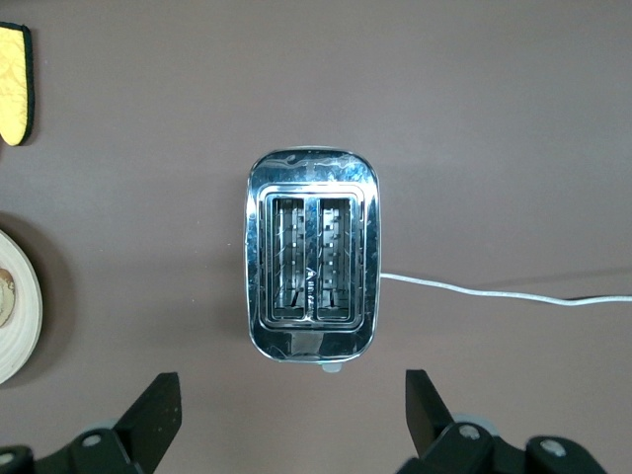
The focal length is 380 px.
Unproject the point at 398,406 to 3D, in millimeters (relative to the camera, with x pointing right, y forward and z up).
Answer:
(134, 638, -281)

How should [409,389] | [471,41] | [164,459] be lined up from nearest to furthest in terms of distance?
[409,389], [471,41], [164,459]

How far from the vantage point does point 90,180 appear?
2.012ft

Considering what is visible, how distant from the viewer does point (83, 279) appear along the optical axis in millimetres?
627

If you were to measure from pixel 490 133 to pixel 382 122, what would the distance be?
171 millimetres

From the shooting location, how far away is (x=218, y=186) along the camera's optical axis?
0.612 m

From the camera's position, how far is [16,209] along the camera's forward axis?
619mm

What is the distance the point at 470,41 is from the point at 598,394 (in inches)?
24.10

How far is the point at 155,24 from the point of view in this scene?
0.593m

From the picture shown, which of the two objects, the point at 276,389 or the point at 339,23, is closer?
the point at 339,23

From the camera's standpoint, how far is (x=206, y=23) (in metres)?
0.592

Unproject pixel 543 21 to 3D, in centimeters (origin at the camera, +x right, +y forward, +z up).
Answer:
(34.8, 58.4, 33.6)

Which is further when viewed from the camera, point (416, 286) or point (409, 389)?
point (416, 286)

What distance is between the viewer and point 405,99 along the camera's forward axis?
59.7cm

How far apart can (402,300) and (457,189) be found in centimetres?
19.9

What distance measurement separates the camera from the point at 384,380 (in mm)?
634

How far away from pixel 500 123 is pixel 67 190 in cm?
70.1

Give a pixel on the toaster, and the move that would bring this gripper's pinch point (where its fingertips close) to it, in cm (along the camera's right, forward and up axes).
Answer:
(311, 252), offset (0.3, 27.2, 4.4)
